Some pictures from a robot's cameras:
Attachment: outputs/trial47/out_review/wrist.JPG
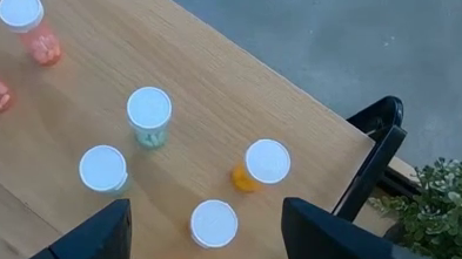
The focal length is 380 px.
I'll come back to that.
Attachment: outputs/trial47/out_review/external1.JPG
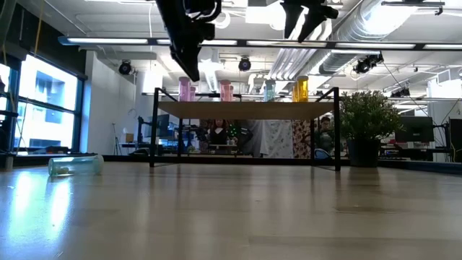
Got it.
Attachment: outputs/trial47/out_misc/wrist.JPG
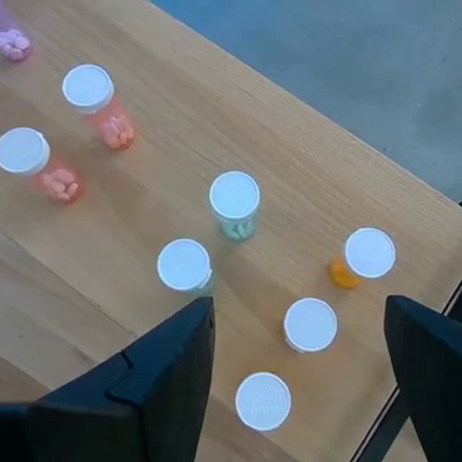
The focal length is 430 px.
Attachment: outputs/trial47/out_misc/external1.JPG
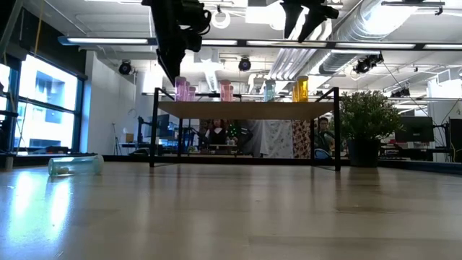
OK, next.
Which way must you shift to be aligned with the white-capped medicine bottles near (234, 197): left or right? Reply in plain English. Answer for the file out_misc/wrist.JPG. The white-capped medicine bottles near (234, 197)? left.
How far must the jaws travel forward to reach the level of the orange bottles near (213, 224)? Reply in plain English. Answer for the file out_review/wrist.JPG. 89 millimeters in the pointing direction.
